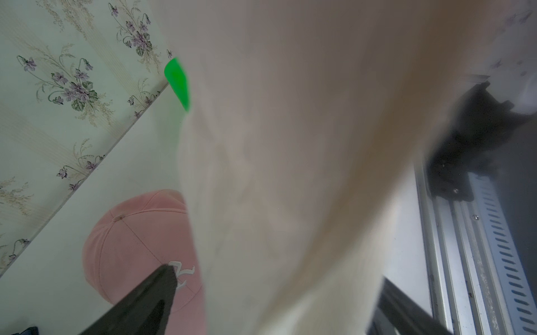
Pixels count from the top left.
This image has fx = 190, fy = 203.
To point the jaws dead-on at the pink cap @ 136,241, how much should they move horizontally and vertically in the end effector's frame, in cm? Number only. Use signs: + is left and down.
+16.8, +10.6
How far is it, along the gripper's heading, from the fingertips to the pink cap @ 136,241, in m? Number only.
0.116
